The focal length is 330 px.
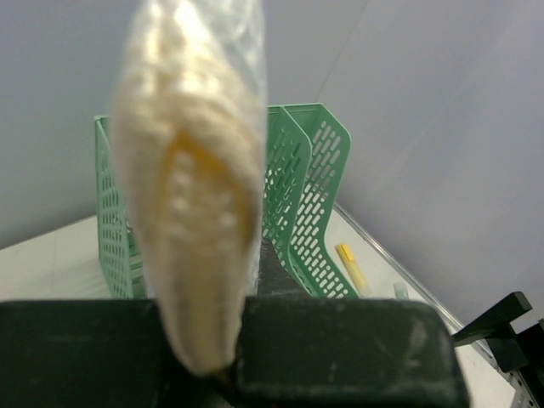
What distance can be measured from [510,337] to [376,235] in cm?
45.3

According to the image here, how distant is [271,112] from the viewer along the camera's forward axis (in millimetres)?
463

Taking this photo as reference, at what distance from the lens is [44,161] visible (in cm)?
44.2

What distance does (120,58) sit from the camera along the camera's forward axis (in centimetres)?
40.2

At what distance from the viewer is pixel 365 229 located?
82.5 cm

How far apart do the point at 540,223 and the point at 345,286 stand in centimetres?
36.2

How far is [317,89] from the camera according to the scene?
769 millimetres

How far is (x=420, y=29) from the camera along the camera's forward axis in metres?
0.598

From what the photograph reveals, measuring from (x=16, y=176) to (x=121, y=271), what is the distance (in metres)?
0.197

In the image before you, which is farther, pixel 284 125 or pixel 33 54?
pixel 284 125

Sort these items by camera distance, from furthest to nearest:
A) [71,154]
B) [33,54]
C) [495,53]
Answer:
[495,53] > [71,154] > [33,54]

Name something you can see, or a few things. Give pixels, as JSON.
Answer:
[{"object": "rack", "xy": [302, 195]}, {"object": "sleeve", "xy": [191, 170]}]

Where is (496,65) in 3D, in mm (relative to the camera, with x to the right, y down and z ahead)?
(380, -234, 542)

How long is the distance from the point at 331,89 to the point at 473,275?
50.2 cm

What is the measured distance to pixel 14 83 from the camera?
346 mm

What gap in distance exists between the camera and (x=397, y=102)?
2.204 ft

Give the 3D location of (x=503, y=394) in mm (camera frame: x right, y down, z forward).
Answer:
(440, 347, 611)

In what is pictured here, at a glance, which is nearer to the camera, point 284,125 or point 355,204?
point 284,125
